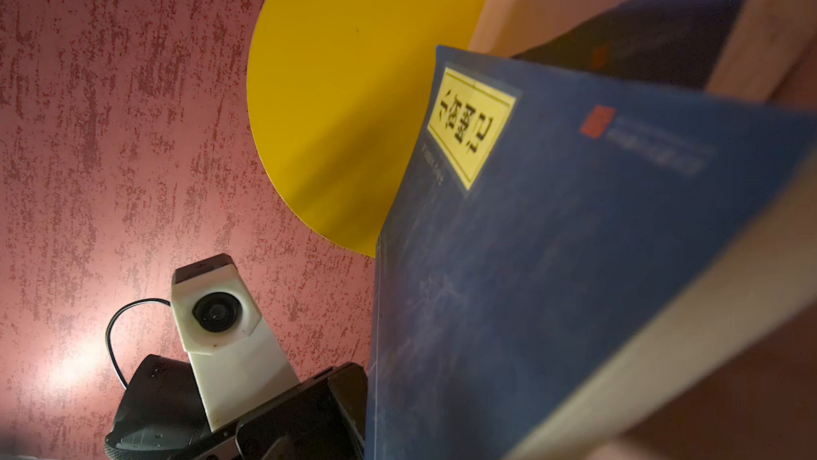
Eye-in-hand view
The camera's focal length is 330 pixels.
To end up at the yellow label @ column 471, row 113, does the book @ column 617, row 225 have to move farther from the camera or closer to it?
farther
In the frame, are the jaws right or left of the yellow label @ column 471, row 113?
left
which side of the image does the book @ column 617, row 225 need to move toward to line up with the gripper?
left
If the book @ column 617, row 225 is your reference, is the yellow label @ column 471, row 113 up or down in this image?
up
